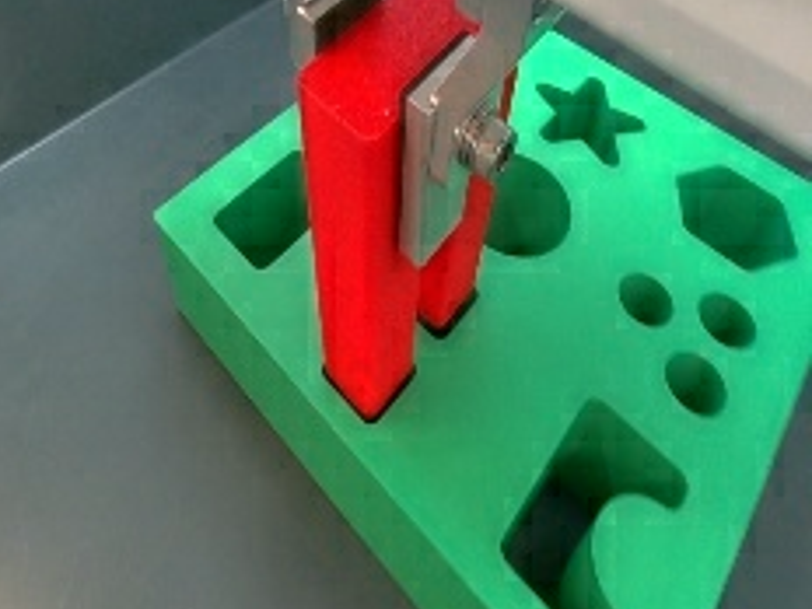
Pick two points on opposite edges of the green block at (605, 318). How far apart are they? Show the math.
Physical span ≈ 24.3 cm
Opposite edges: (351, 523), (787, 172)
Apparent span = sqrt((787 - 351)^2 + (523 - 172)^2) = 560 px
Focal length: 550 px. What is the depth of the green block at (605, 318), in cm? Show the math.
Distance from the camera = focal length * physical span / apparent span = 550 * 24.3 / 560 = 23.9 cm
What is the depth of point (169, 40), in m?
0.38
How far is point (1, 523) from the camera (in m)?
0.22
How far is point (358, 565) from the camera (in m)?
0.22
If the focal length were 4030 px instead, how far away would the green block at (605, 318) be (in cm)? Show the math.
Distance from the camera = focal length * physical span / apparent span = 4030 * 24.3 / 560 = 174.9 cm
